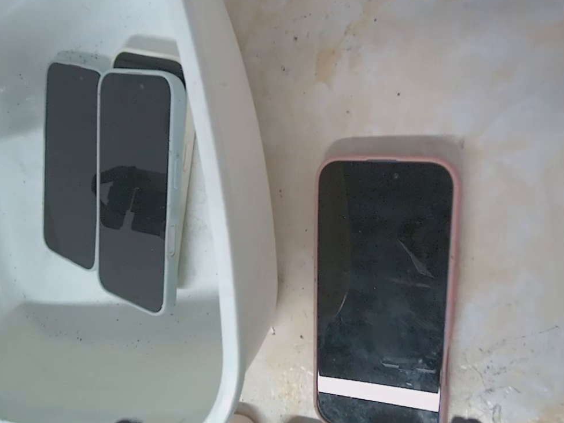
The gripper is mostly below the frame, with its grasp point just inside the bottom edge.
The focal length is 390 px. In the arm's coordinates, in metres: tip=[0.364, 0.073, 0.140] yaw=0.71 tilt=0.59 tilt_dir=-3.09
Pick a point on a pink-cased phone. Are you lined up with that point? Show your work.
Pink-cased phone: at (444, 164)
Where the gripper would land: (409, 283)
Error right in the image ≈ 0.014 m
Error up in the image ≈ 0.056 m
Image right, in the arm's axes = (cos(yaw), sin(yaw)) = (cos(0.71), sin(0.71)) = (0.758, 0.652)
Image up, in the arm's axes = (-sin(yaw), cos(yaw)) = (-0.652, 0.758)
Move = error right × image right + error up × image up = 0.014 × (0.758, 0.652) + 0.056 × (-0.652, 0.758) = (-0.026, 0.052) m
Target = tip + move = (0.364, 0.073) + (-0.026, 0.052) = (0.338, 0.125) m
Distance to move = √((-0.026)² + 0.052²) = 0.058 m
Lined up (within 0.02 m)? 0.058 ≥ 0.02, so no
